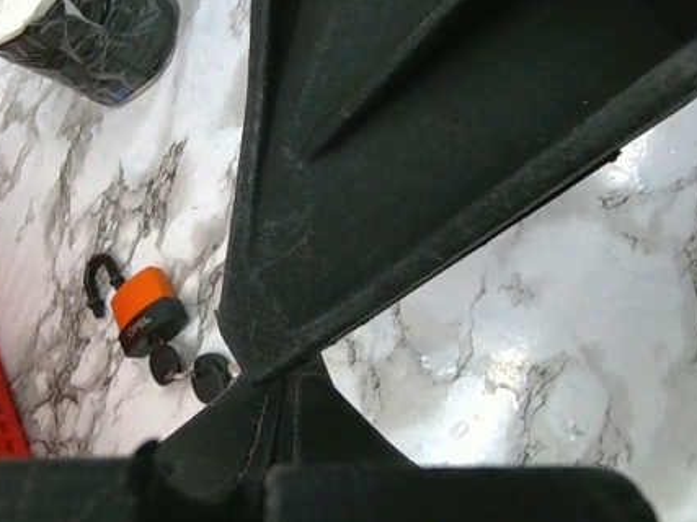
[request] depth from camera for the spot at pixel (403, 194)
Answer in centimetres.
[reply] Close to 8.6 cm.
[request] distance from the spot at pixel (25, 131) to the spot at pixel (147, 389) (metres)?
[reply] ~0.235 m
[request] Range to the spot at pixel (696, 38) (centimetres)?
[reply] Its depth is about 6.2 cm.
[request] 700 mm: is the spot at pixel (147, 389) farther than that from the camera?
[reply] Nope.
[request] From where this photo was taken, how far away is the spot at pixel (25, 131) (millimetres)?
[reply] Maybe 485 mm.
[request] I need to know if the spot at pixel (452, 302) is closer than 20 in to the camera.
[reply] Yep.
